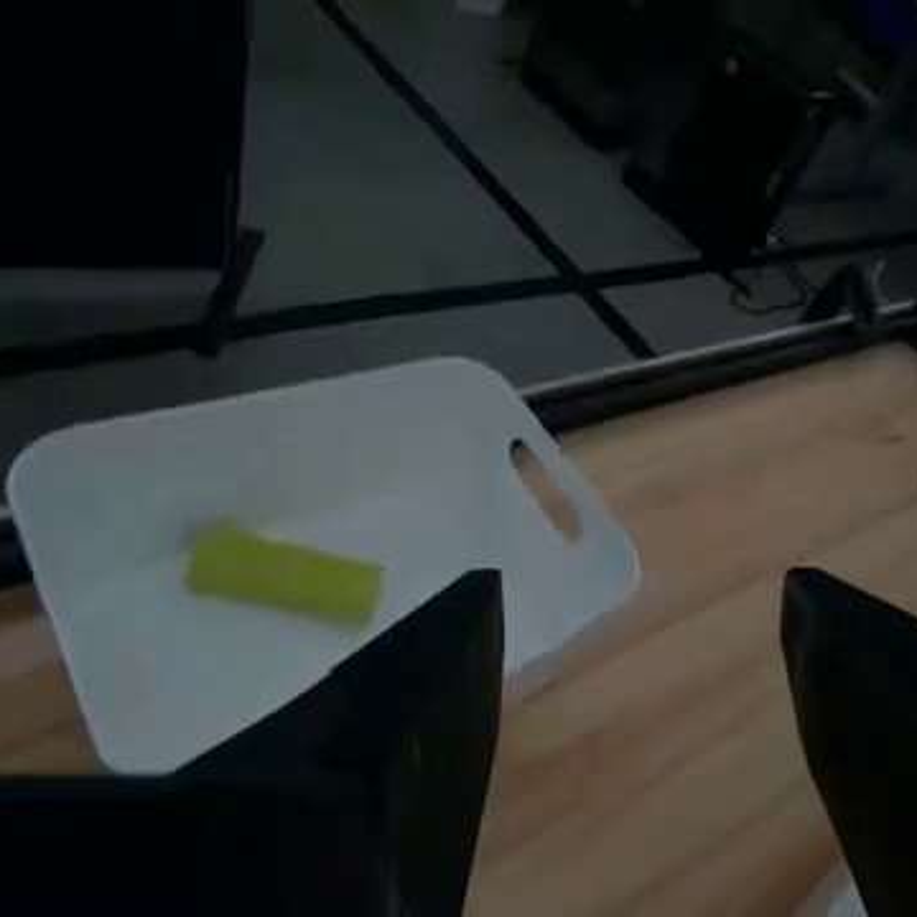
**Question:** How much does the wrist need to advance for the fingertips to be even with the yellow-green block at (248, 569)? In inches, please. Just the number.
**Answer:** 8.6

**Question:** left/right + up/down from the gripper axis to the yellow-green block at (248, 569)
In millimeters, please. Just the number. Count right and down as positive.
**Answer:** [-148, 106]

